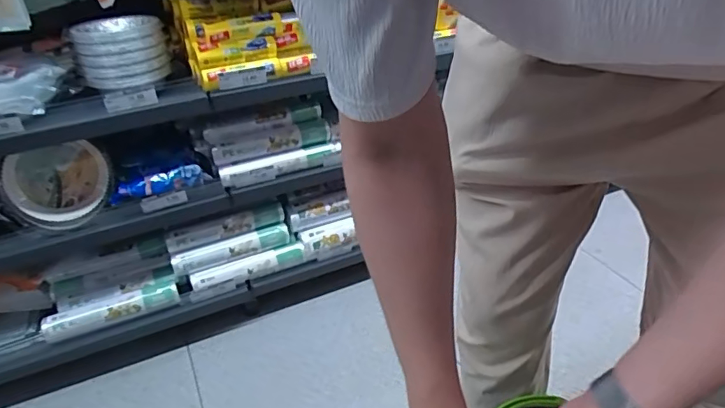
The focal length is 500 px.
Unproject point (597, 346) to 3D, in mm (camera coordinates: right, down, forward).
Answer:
(613, 372, 1317)

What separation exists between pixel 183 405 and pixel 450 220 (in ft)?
3.400

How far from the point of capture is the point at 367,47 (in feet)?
1.008

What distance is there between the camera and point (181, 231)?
124.0 centimetres

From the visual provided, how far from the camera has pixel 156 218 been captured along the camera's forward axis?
47.11 inches

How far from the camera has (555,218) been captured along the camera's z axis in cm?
59.0

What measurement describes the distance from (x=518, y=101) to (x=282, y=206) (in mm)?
955

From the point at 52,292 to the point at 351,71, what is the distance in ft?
4.212

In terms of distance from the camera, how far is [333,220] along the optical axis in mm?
1416

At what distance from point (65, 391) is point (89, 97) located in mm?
715

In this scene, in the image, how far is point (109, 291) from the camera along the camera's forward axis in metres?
1.261

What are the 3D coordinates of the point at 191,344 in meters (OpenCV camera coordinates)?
(-0.469, 0.385, 1.350)

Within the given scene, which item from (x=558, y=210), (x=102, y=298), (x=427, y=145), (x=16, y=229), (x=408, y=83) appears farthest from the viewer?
(x=102, y=298)

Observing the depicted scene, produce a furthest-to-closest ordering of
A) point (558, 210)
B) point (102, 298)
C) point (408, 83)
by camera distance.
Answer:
point (102, 298) → point (558, 210) → point (408, 83)

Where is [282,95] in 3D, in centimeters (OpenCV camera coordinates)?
(-20.0, -27.1, 123.8)

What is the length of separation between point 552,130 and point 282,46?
0.820m

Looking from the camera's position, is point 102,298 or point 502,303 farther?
point 102,298

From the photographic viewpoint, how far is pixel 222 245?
1.303 meters

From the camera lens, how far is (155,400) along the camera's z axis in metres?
1.197

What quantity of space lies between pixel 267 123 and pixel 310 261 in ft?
1.311

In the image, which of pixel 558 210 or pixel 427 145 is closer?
pixel 427 145

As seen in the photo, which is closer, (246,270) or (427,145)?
(427,145)

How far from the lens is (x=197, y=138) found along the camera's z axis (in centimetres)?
127.0
